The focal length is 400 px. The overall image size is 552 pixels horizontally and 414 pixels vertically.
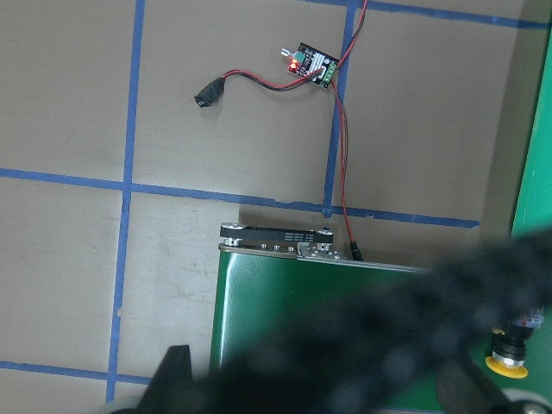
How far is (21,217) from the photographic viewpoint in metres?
0.475

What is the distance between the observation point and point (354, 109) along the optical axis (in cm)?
46.6

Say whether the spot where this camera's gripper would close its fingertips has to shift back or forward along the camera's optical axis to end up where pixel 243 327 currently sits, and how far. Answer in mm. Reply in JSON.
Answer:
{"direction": "forward", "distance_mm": 254}

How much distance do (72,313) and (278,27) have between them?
0.419m

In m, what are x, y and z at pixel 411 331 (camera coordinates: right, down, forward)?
(0.048, 0.044, 0.142)

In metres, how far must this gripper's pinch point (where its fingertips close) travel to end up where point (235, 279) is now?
0.256

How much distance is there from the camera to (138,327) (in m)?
0.489

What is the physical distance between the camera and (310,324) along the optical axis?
13.9 centimetres

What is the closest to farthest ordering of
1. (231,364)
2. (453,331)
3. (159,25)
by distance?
1. (231,364)
2. (453,331)
3. (159,25)

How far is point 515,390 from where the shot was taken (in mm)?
430

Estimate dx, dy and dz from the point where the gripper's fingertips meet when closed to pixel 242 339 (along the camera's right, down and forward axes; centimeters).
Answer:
(-4.9, 7.8, 25.5)

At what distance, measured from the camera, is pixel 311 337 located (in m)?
0.132

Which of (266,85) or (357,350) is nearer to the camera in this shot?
(357,350)

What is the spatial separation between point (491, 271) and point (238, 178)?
13.10 inches

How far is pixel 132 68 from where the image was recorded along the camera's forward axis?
18.10 inches

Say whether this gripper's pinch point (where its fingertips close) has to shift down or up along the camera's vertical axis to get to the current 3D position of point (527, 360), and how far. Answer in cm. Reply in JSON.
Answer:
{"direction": "down", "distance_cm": 10.5}

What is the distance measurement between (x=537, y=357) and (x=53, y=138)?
1.946ft

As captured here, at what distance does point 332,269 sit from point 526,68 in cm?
32.8

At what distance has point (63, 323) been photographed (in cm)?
48.8

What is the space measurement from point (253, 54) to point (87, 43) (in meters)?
0.190

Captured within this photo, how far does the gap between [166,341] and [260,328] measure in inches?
5.74

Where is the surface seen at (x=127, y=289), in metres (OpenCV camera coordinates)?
(-0.183, 0.098, 0.485)

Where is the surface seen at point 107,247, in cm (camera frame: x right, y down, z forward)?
(-20.5, 4.7, 47.9)

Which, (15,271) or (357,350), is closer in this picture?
(357,350)

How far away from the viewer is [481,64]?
1.516ft

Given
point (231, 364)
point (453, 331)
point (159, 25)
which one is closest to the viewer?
point (231, 364)

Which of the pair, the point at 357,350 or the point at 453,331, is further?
the point at 453,331
